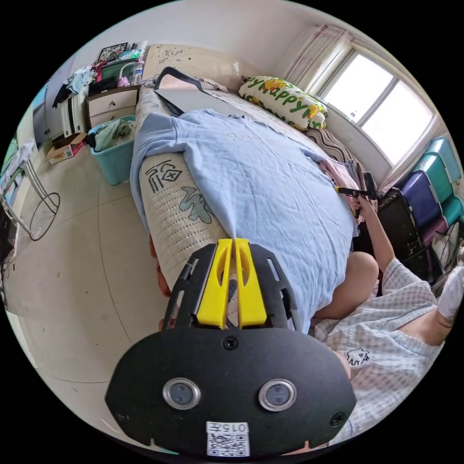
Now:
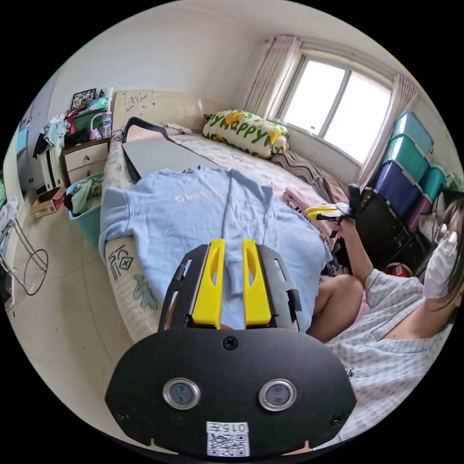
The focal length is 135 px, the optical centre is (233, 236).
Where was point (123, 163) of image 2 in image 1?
[160, 103]
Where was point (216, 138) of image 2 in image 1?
[252, 100]
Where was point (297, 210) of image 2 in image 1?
[332, 181]
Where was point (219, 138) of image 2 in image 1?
[255, 100]
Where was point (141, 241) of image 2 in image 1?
[195, 155]
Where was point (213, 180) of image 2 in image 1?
[258, 130]
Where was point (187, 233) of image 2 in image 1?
[243, 161]
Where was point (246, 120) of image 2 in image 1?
[287, 89]
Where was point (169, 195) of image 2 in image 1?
[218, 129]
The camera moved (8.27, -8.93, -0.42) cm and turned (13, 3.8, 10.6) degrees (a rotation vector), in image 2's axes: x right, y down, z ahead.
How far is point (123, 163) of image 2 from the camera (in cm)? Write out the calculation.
Same point in image 1: (160, 103)
Lens distortion: too large to triangulate
Depth: about 50.9 cm
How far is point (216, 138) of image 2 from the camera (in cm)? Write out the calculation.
Same point in image 1: (252, 100)
Lens distortion: too large to triangulate
Depth: about 143.0 cm
